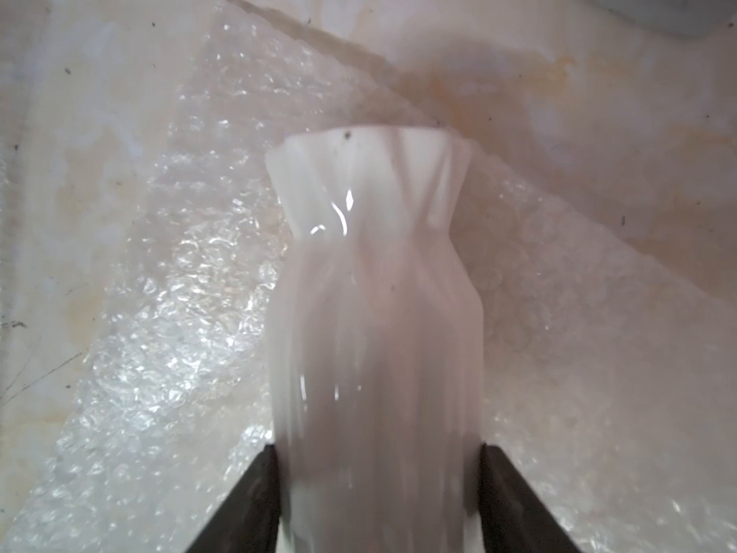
Operator: distance the spot at pixel (201, 42) and the spot at pixel (613, 208)
Report lengths in m. No need to be exact.
Robot: around 0.16 m
Operator: distance the spot at pixel (228, 349) and the spot at pixel (84, 113)
Report lengths in m. No need to be exact.
Robot: around 0.10 m
Operator: distance the spot at pixel (218, 37) and the spot at pixel (530, 293)
Report lengths in m. No need to be exact.
Robot: around 0.14 m
Operator: Need depth of the spot at pixel (218, 37) from the camera. Report lengths in m. No need to be exact.
Robot: around 0.13 m
Operator: What's the range from the camera to the spot at pixel (5, 85) (m)? No need to be exact.
Robot: around 0.13 m
Operator: Is the spot at pixel (84, 113) less than 0.2 m out from the lens? Yes or no?
Robot: yes
Operator: Tell me the distance from the viewpoint to the spot at pixel (613, 208). Report lengths in m. No need to be exact.
Robot: around 0.12 m
Operator: What's the camera depth reading for the spot at pixel (228, 349) (m)? No need to be exact.
Robot: around 0.14 m
